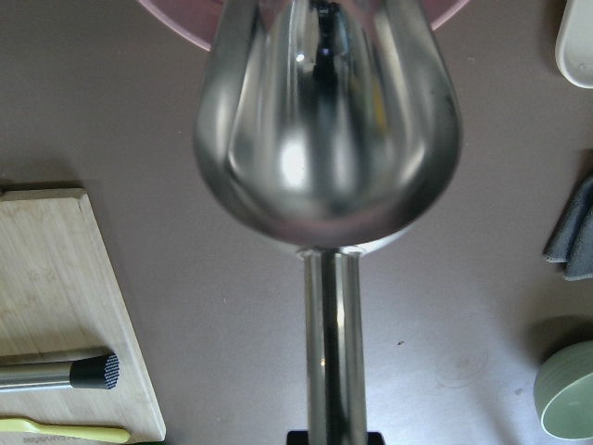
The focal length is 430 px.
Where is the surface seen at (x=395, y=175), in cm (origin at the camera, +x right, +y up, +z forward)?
(2.5, 1.2, 11.2)

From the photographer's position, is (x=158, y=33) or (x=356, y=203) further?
(x=158, y=33)

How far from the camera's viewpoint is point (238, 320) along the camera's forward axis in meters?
0.423

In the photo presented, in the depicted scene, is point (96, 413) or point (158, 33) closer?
point (158, 33)

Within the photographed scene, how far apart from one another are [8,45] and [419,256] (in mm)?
353

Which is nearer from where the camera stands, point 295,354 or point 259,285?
point 259,285

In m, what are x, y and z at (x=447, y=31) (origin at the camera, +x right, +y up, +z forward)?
(0.101, 0.128, 0.290)

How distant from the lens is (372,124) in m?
0.109

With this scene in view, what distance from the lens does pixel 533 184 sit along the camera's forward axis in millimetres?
361

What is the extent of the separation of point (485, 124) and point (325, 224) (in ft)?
0.882

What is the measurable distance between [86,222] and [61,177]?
0.039 metres

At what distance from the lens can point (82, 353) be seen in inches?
16.10

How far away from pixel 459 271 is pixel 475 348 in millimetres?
120

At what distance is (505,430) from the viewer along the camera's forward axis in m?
0.569

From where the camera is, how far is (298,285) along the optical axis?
40.4 centimetres

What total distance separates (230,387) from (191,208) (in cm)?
23.5

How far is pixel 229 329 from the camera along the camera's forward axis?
428mm

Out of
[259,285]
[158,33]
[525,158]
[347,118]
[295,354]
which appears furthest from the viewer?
[295,354]

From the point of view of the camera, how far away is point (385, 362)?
0.475 m

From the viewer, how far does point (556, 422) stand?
1.595ft

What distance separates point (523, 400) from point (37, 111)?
60.2 cm

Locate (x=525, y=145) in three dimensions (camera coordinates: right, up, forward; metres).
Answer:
(0.181, 0.061, 0.341)

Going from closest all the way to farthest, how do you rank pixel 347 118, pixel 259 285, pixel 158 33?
pixel 347 118 → pixel 158 33 → pixel 259 285
